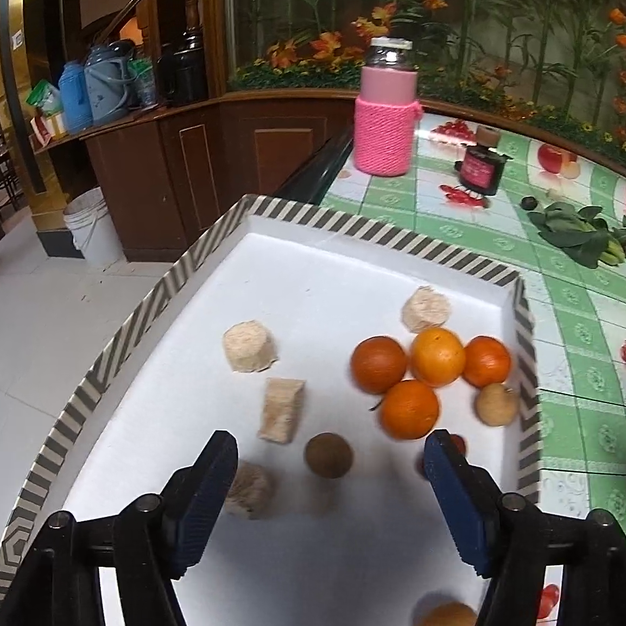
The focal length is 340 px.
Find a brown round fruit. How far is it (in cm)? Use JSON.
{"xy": [329, 454], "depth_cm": 14.9}
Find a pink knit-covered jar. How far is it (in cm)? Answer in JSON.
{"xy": [385, 122], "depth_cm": 32.6}
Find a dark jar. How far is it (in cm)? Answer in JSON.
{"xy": [481, 168], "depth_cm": 35.4}
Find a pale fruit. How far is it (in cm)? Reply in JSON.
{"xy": [496, 404], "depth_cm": 16.7}
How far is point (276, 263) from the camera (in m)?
0.245
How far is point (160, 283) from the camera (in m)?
0.174
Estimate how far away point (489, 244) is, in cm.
30.1
